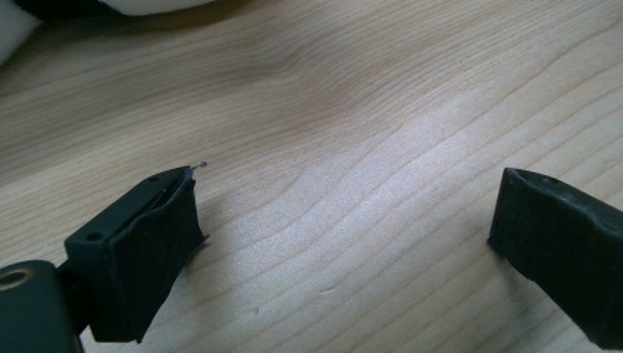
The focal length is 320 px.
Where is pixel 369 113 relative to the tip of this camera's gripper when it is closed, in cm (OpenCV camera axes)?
(1.1, -2.5, 0.4)

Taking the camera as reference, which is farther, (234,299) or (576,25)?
(576,25)

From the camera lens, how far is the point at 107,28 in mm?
136

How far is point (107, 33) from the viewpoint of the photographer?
0.135m

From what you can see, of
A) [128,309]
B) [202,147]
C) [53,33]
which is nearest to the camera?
[128,309]

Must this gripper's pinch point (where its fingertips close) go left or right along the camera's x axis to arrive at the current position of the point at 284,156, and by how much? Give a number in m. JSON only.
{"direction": "left", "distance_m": 0.019}

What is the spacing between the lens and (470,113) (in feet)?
0.379

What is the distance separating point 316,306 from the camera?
0.289 feet

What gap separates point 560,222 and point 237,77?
11.0cm

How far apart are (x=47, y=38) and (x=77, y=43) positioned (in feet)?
0.044

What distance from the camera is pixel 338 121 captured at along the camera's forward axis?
4.50 inches

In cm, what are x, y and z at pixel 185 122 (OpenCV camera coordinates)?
(-4.5, -1.9, 11.5)

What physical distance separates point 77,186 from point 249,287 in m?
0.067

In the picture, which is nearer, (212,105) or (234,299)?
(234,299)

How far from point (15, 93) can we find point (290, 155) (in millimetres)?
110

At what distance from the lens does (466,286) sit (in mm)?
90

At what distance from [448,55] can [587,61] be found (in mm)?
55

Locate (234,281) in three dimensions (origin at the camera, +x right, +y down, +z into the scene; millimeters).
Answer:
(-22, 30, 91)

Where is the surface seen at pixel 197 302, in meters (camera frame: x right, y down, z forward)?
(-0.032, 0.035, 0.089)

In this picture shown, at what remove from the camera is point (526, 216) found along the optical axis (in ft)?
0.247

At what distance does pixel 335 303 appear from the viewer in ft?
0.290

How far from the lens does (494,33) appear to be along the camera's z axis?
0.133 meters

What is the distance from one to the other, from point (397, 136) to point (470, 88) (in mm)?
37

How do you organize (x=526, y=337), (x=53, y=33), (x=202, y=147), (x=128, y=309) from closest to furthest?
(x=128, y=309), (x=526, y=337), (x=202, y=147), (x=53, y=33)

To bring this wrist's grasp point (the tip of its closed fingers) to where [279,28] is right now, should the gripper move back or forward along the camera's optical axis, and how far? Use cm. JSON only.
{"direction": "forward", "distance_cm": 2.3}

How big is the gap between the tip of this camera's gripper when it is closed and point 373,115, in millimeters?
27

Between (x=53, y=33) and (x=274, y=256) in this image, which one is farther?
(x=53, y=33)
